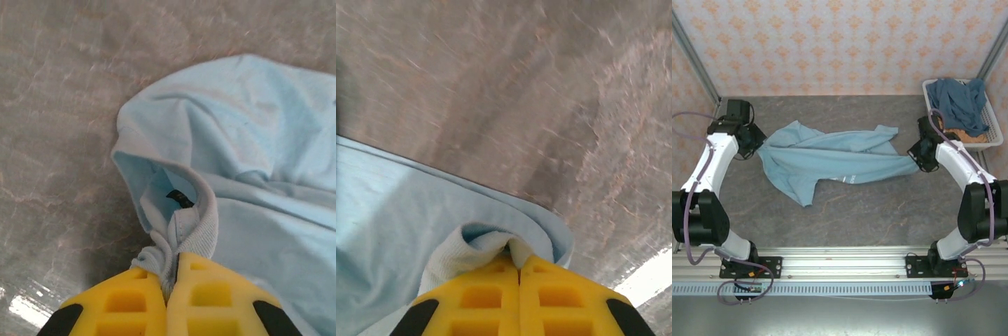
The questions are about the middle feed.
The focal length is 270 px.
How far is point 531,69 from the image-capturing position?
168 millimetres

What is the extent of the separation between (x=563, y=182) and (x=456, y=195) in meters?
0.077

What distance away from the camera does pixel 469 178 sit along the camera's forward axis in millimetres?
194

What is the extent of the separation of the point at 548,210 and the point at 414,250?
0.113 metres

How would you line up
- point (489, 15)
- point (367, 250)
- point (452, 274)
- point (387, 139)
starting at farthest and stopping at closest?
point (367, 250), point (387, 139), point (489, 15), point (452, 274)

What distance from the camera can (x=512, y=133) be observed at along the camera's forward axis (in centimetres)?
17.9

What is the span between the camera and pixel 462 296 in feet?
0.224

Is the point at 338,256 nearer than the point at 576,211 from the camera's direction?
No

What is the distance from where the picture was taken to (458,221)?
7.98 inches

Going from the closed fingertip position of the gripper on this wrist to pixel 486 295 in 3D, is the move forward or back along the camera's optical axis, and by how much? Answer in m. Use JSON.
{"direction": "back", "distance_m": 0.021}

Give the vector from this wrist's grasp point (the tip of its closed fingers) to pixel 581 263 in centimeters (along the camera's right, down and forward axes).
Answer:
(4.6, 2.9, 8.6)

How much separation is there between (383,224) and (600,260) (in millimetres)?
167

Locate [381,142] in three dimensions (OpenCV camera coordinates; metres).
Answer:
(-0.092, -0.019, 0.211)

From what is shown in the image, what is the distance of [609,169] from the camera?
164 mm

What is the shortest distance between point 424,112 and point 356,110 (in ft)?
0.195

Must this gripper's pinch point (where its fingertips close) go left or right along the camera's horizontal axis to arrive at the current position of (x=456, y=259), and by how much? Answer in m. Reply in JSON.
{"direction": "left", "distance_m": 0.020}

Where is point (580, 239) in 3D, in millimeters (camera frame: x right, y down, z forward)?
(50, 47, 177)

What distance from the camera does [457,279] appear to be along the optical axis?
7.4 centimetres

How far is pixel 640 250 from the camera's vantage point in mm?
167

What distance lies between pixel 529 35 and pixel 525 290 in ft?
0.485

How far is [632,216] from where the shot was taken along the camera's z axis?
0.164 m

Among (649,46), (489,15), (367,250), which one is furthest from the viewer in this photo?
(367,250)

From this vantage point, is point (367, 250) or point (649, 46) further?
point (367, 250)

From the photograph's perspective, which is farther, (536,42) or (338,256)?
(338,256)

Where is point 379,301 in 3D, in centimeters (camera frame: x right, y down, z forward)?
(-10.5, 11.3, 23.8)

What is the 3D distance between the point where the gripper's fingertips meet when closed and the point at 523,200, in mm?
92

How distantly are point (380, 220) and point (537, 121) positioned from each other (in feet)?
0.489
